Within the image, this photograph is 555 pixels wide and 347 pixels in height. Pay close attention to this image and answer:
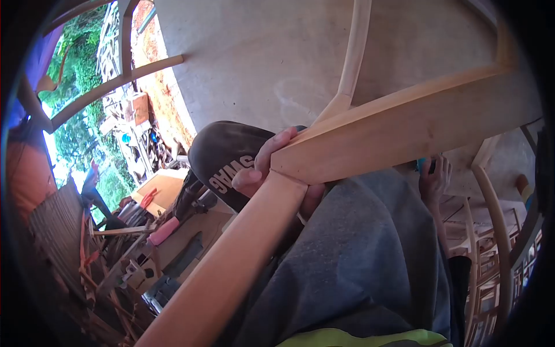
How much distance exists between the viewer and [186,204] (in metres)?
1.057

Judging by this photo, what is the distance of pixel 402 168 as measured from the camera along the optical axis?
0.469 meters

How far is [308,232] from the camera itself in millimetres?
125

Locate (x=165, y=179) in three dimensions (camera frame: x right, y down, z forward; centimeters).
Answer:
(-171.0, 13.0, 230.7)

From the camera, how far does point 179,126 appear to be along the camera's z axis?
2.355 metres

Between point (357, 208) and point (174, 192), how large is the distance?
233.9cm

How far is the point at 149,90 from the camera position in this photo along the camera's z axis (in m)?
2.209

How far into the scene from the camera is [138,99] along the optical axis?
220.9 cm

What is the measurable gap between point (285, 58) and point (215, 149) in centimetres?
37.9

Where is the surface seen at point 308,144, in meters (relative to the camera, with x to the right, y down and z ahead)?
(0.025, -0.023, 0.149)

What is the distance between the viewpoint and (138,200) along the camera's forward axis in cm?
197.3

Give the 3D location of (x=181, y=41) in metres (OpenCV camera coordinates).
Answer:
(-0.447, -0.599, 0.562)

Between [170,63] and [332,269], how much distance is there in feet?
3.316

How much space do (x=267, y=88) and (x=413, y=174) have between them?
580mm

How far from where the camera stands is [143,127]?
2846 millimetres

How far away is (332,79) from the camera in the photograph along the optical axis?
1.512 feet
